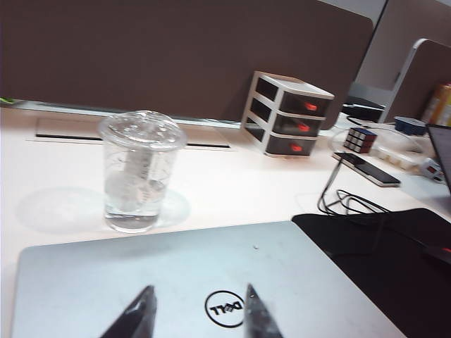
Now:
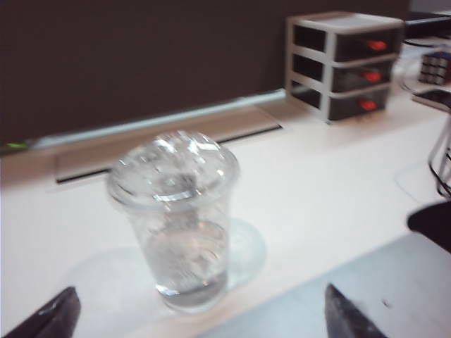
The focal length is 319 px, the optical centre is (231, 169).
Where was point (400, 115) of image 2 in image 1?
[319, 163]
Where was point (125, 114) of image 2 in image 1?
[107, 103]
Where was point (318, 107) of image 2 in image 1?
[261, 141]
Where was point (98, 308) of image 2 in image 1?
[58, 215]
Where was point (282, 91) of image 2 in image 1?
[239, 124]
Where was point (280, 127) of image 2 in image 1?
[229, 147]
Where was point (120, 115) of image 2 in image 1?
[103, 103]
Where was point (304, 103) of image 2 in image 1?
[252, 136]
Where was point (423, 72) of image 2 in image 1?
[347, 140]
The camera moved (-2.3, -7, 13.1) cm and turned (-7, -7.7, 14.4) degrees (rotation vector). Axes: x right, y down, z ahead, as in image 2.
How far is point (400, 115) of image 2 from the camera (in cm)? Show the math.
Same point in image 1: (319, 163)
Lens distortion: small
Without the rotation = (319, 163) rotated by (7, 7.7, -14.4) degrees = (359, 94)
Shift in x = 359 - 400 = -41 px
Pixels from centre = 359 - 231 = 128 px
Depth = (focal length × move right - pixels from centre × move ahead) / shift = (319 × (-2.3) - 128 × 13.1) / (-41) = (-733.7 - 1676.8) / (-41) = -2410.5 / (-41) = 58.8 cm
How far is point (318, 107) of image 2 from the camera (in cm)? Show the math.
Same point in image 1: (261, 141)
Lens distortion: small
Without the rotation = (261, 141) rotated by (7, 7.7, -14.4) degrees = (292, 88)
Shift in x = 292 - 318 = -26 px
Pixels from centre = 292 - 231 = 61 px
Depth = (focal length × move right - pixels from centre × move ahead) / shift = (319 × (-2.3) - 61 × 13.1) / (-26) = (-733.7 - 799.1) / (-26) = -1532.8 / (-26) = 59.0 cm
